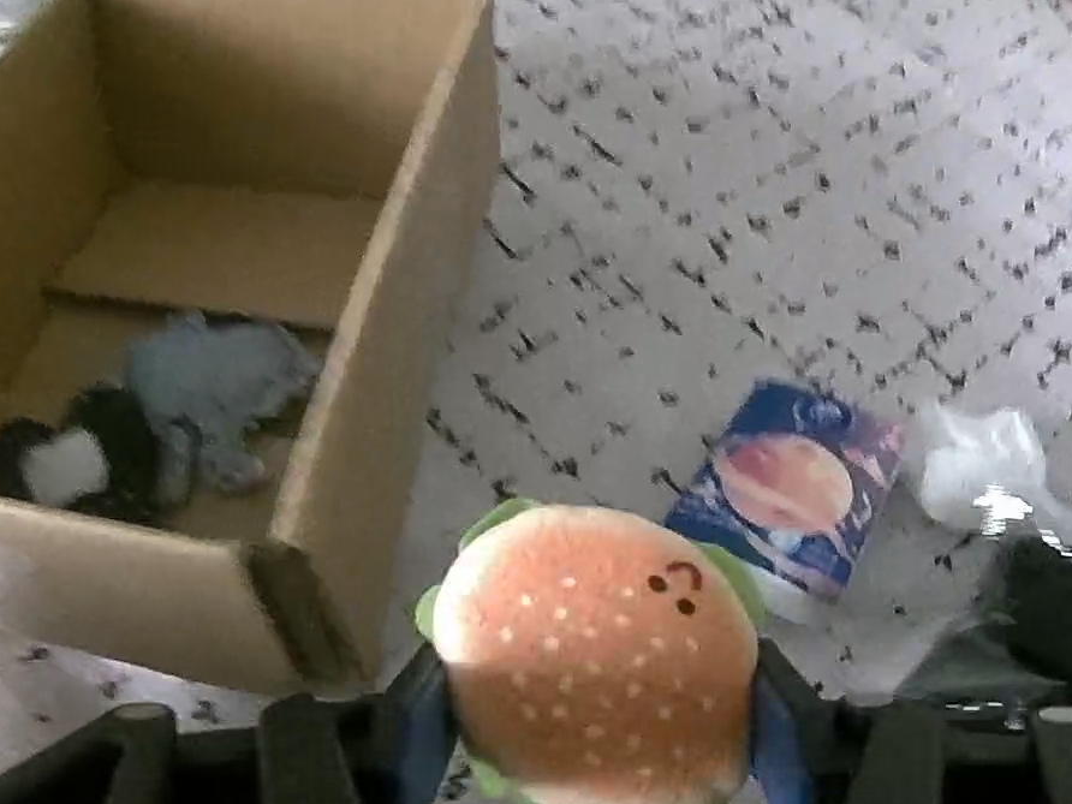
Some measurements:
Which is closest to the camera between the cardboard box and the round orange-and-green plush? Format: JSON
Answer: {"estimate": "round orange-and-green plush"}
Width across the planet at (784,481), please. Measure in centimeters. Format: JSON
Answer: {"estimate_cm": 3.8}
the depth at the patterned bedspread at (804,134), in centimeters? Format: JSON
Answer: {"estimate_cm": 36.9}
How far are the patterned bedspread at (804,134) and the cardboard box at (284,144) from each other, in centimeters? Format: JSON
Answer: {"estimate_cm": 21.8}
